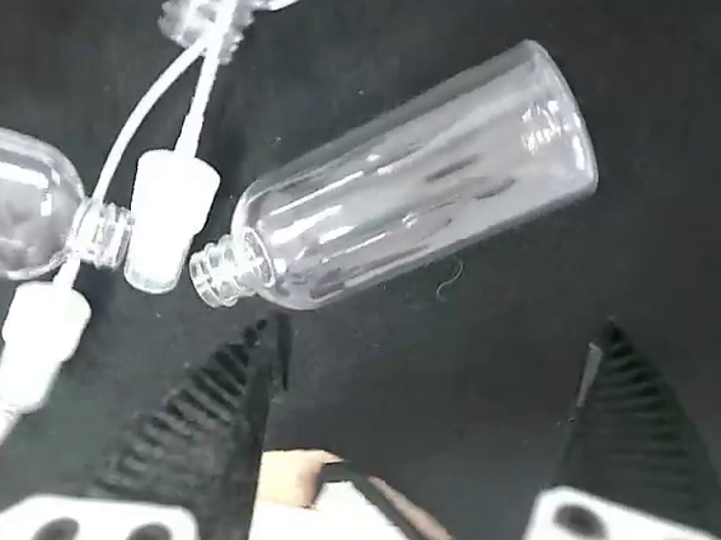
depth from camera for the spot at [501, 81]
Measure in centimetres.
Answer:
It's 14.7 cm away.
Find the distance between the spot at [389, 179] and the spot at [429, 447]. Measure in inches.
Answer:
Just about 4.7 in.
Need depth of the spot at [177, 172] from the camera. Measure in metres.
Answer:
0.165 m or so.
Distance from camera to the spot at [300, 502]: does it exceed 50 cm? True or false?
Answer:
false
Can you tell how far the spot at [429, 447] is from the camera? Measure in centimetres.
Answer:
About 22.6 cm.
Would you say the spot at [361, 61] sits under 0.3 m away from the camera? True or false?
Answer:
true
